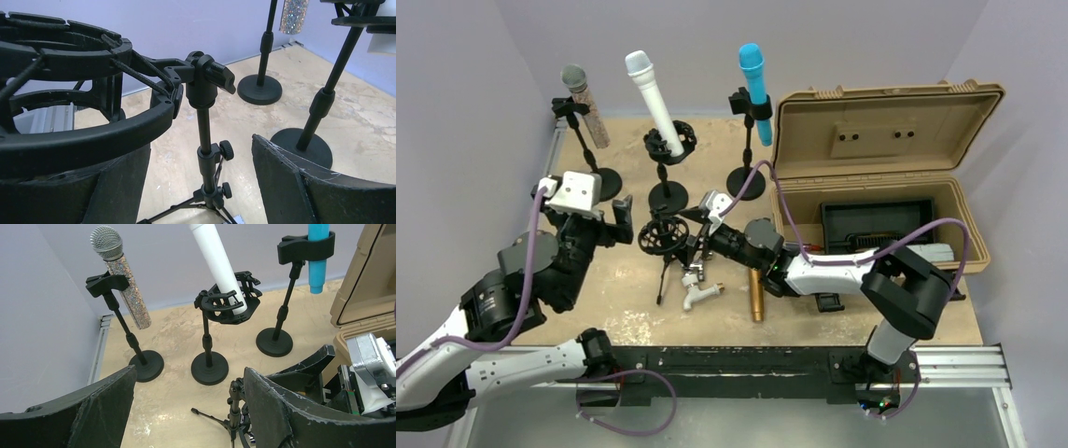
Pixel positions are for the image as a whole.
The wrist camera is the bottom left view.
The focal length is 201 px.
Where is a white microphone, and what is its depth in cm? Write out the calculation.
Pixel: (219, 266)
Endpoints: (210, 270), (229, 261)
Apparent size = √((229 − 210)² + (270 − 261)²) = 21 px
Physical size ≈ 3.3 cm
Distance from the camera = focal length × physical size / apparent size = 201 × 3.3 / 21 = 31.6 cm
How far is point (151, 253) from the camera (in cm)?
65.4
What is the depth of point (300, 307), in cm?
72.4
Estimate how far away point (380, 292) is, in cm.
41.3
